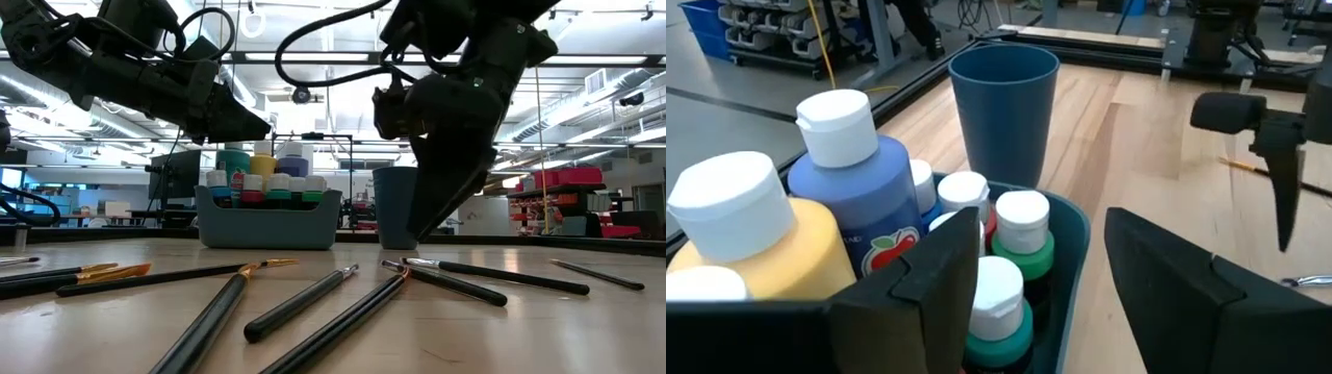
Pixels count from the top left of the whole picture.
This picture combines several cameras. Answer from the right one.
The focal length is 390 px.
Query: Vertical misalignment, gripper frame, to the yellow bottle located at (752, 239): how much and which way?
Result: down by 5 mm
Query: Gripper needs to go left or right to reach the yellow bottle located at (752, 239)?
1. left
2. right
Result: 1
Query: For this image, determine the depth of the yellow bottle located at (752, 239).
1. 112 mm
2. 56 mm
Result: 1
